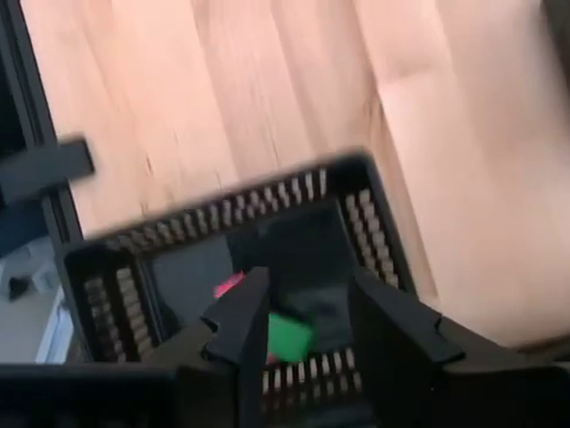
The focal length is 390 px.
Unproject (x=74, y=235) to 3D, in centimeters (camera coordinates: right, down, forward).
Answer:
(-12.6, 1.3, 22.7)

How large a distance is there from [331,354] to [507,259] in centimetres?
11.2

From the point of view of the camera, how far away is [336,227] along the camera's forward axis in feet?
0.718

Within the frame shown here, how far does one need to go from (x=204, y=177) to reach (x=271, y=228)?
0.162 ft

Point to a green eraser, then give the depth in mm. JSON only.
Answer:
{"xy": [291, 337], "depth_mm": 208}

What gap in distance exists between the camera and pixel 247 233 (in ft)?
0.726

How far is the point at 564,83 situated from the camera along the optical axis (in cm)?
21.7

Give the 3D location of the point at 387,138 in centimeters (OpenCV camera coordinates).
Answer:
(5.8, -4.3, 22.1)

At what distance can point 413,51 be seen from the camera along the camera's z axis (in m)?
0.221

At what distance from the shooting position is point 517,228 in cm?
21.7

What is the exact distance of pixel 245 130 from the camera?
0.225 meters

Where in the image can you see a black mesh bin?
(208, 232)

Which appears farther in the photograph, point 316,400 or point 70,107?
point 70,107

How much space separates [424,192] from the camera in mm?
220

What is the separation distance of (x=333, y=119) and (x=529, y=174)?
0.372 feet

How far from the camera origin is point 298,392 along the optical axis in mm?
192

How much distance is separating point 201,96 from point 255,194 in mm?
82

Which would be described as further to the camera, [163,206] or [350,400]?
[163,206]

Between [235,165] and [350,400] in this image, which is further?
[235,165]
